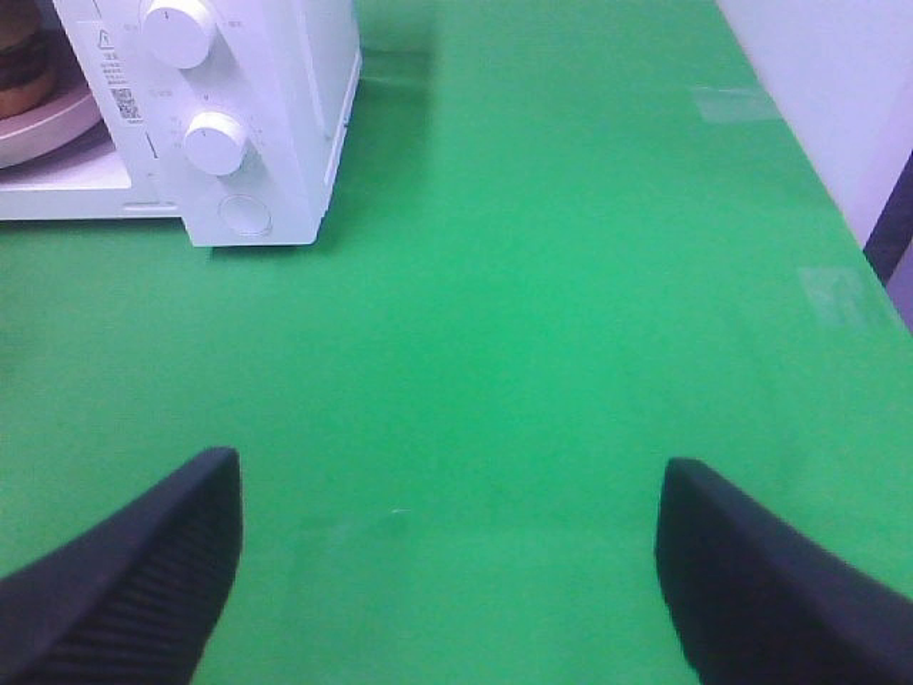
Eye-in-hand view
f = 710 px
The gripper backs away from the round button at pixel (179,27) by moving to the right.
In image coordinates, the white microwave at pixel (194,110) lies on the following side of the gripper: left.
